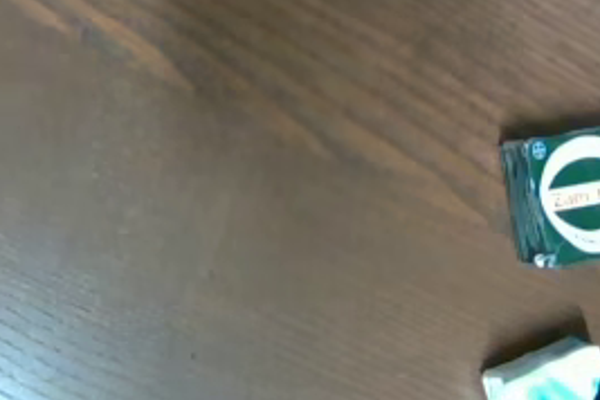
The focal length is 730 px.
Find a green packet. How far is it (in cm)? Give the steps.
Location: (578, 189)
Endpoints: (568, 134), (589, 258)
Span in the image = √((589 − 568)² + (258 − 134)²) = 126 px
Physical span ≈ 5.9 cm
Distance from the camera = focal length × physical span / span in the image = 730 × 5.9 / 126 = 34.2 cm
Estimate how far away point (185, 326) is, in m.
0.335
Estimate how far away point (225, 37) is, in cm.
35.2
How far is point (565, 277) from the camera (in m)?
0.368
